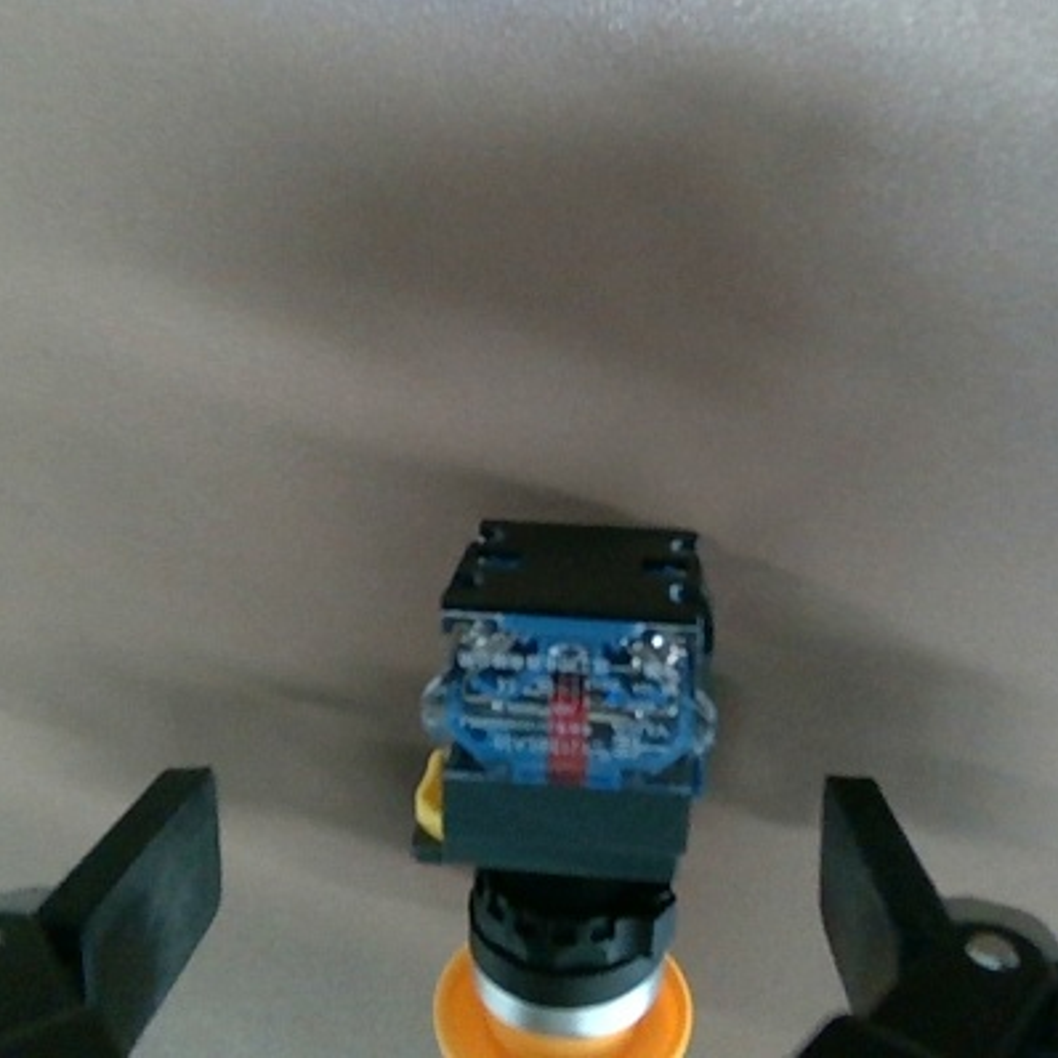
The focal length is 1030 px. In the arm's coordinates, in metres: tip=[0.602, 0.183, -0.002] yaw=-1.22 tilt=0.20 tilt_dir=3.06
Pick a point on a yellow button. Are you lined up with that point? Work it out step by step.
Yellow button: pixel (567, 844)
Spot straight below the gripper: (529, 798)
Gap right in the picture ≈ 0.009 m
Gap up in the picture ≈ 0.014 m (measured in the arm's xy plane; from this camera angle, the point appears below the landing spot)
Picture right, in the arm's axes = (cos(yaw), sin(yaw)) = (cos(-1.22), sin(-1.22)) = (0.344, -0.939)
Picture up, in the arm's axes = (-sin(yaw), cos(yaw)) = (0.939, 0.344)
Move = gap right × picture right + gap up × picture up = 0.009 × (0.344, -0.939) + 0.014 × (0.939, 0.344) = (0.016, -0.004) m
New position = tip + move = (0.602, 0.183) + (0.016, -0.004) = (0.618, 0.179) m
Distance to move = √(0.016² + (-0.004)²) = 0.016 m
Lined up (within 0.02 m)? 0.016 < 0.02, so yes
